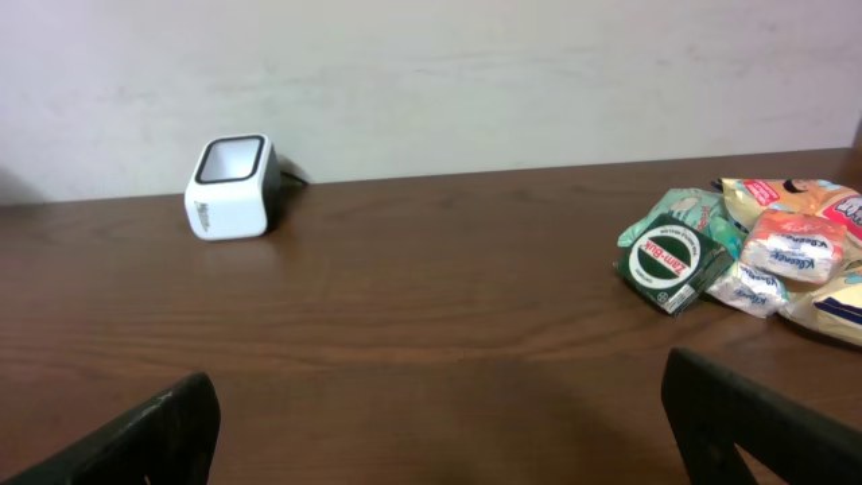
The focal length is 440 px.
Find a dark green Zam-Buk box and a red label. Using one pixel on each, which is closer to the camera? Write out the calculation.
Dark green Zam-Buk box: at (675, 260), depth ≈ 33.7 cm
Red label: at (758, 187), depth ≈ 37.6 cm
Comparison: 33.7 < 37.6
Closer to the camera: dark green Zam-Buk box
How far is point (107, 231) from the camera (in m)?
0.551
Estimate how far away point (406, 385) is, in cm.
30.5
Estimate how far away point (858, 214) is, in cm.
33.3
